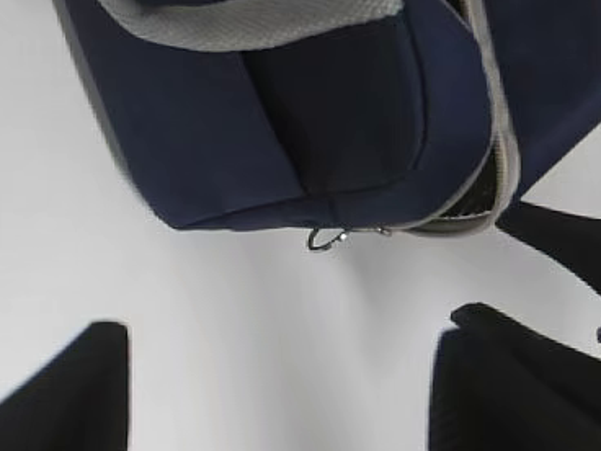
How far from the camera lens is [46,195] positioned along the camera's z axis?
0.38 m

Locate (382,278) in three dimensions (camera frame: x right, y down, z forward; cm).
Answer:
(4.9, 3.1, 48.1)

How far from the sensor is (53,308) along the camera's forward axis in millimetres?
386

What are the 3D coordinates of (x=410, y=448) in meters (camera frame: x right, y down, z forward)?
(0.066, 0.133, 0.491)

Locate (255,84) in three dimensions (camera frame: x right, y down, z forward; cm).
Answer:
(-1.5, -4.8, 27.0)

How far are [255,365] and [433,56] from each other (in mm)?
264

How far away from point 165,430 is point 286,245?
4.60 inches

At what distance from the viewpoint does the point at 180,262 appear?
1.370 feet

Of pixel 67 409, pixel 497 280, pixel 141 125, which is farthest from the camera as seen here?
pixel 497 280

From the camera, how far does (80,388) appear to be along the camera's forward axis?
9.4 centimetres

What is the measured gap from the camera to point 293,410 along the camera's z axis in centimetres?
45.1

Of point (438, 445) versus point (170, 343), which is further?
point (170, 343)

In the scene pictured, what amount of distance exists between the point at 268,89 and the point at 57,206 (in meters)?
0.17

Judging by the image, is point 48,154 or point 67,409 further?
point 48,154

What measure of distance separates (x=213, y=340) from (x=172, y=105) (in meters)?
0.15

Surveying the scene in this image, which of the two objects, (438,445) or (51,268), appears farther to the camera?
(51,268)

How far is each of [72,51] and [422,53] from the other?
23.0cm

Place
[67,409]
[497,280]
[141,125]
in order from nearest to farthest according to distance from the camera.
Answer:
[67,409]
[141,125]
[497,280]

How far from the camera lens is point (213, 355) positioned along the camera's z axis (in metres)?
0.43

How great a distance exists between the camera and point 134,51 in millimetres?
318

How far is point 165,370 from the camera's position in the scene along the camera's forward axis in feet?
1.36

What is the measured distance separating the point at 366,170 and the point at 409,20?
5.3 cm

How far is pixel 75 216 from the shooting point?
0.39 m
